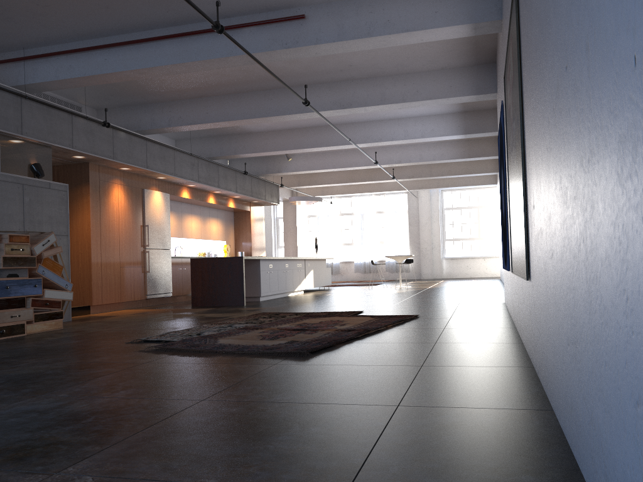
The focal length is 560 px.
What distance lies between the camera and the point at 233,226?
16.8 metres

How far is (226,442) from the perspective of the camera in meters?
2.35

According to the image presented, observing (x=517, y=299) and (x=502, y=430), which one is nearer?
(x=502, y=430)

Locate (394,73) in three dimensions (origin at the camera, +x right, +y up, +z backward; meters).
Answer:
(0.84, 3.07, -9.51)

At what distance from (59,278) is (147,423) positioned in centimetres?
565

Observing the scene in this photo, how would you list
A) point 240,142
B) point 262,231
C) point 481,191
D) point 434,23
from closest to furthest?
point 434,23, point 240,142, point 262,231, point 481,191

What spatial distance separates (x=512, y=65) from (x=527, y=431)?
3.23m

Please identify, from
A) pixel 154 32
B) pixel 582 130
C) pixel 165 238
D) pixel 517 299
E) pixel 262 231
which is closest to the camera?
pixel 582 130

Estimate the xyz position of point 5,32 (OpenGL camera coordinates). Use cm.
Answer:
(-452, 293, -739)

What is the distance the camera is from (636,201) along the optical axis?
3.56ft

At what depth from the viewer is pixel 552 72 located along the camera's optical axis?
222 cm

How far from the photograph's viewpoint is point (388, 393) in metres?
3.13

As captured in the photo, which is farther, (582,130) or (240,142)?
(240,142)

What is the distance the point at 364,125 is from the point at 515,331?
807cm

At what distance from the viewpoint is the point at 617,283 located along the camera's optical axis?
1.27 metres

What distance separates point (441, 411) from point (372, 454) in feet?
2.25

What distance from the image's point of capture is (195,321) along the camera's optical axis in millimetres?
7942

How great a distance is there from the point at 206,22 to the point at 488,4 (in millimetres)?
3558

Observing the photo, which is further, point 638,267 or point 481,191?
point 481,191

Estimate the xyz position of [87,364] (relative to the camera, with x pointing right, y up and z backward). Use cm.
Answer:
(-208, -90, -448)

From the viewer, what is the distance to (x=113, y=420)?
109 inches

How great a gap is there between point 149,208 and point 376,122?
5293 mm

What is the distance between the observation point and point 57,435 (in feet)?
8.32
